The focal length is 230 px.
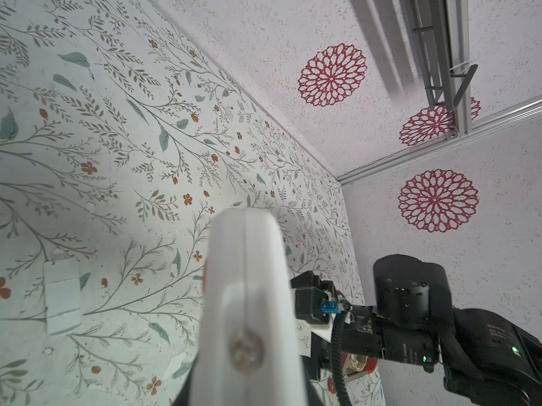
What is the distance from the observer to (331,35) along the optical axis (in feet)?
1.713

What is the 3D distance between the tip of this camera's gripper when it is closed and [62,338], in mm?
201

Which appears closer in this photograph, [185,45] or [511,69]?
[185,45]

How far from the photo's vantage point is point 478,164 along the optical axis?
2.575 ft

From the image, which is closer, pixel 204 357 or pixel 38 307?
pixel 204 357

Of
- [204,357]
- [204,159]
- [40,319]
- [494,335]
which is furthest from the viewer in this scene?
[204,159]

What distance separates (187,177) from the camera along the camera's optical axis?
1.117ft

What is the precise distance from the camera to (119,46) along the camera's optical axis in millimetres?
306

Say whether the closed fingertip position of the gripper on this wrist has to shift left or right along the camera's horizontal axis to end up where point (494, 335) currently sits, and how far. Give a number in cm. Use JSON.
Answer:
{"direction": "right", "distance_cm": 23.7}

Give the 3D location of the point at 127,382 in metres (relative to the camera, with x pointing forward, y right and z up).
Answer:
(0.211, -0.141, -0.165)

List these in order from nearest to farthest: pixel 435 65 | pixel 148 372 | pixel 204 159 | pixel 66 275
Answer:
pixel 66 275 → pixel 148 372 → pixel 204 159 → pixel 435 65

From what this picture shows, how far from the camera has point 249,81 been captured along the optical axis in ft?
1.917

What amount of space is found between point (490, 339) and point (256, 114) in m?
0.537

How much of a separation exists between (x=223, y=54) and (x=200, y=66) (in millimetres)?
105

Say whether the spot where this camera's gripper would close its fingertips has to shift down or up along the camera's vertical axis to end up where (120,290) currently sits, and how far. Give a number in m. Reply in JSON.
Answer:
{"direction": "down", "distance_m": 0.037}

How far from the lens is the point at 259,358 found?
62mm

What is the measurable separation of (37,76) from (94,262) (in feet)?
0.641

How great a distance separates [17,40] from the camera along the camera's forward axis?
209 mm

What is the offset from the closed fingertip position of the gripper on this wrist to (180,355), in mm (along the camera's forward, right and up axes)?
(165, -97, -117)

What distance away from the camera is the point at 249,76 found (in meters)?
0.580

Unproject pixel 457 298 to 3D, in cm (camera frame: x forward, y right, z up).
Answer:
(72.3, 53.6, -25.9)

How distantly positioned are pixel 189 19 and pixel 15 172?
1.417 ft

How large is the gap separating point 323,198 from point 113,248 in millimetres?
651

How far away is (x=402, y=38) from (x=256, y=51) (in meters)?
0.334

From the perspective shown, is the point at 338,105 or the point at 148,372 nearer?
the point at 148,372

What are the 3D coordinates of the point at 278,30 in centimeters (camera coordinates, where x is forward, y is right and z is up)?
(49.9, 1.3, 35.5)

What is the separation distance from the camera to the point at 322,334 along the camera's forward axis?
28.3cm
